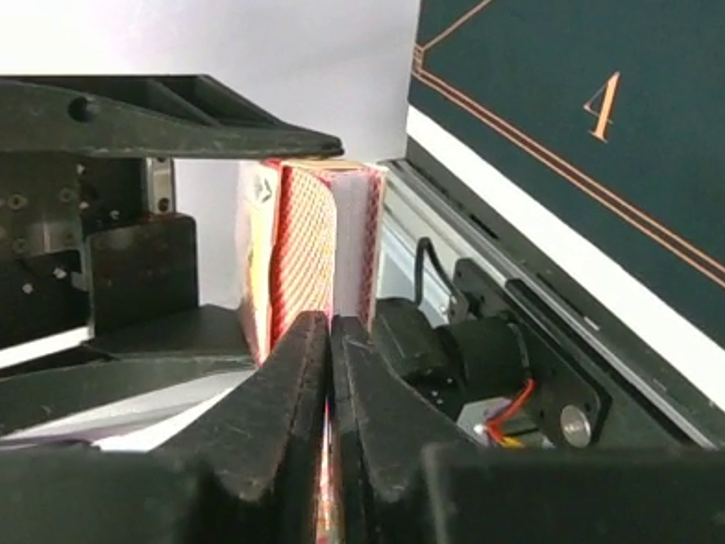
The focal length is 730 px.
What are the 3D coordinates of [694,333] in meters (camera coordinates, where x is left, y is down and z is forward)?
(-0.187, 0.035, 0.417)

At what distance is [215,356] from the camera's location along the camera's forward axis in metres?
0.254

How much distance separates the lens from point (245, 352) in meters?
0.258

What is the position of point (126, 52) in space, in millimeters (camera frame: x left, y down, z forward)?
(211, -196, 635)

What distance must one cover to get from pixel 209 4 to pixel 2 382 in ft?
1.608

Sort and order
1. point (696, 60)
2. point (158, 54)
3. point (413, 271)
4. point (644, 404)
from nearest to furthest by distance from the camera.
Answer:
point (696, 60) < point (644, 404) < point (158, 54) < point (413, 271)

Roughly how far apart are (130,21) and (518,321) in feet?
1.369

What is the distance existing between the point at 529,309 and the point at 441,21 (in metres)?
0.269

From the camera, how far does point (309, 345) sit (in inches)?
4.82

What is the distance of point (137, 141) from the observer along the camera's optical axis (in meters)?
0.225

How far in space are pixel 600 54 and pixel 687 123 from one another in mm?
84

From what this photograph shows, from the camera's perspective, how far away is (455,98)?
631 millimetres

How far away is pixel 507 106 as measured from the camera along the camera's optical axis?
559mm

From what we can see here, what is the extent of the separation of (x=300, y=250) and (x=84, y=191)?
0.341 ft

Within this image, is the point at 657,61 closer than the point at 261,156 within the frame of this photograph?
No

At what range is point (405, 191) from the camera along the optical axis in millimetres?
741

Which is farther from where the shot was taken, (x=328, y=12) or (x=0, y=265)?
(x=328, y=12)

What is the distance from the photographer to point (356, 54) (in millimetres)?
710

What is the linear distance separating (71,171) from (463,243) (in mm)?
443

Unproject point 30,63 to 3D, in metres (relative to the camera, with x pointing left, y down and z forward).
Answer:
(0.285, -0.179, 0.607)

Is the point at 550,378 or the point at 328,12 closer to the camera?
the point at 550,378

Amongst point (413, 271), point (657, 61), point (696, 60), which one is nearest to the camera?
point (696, 60)

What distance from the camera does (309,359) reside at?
0.116 metres
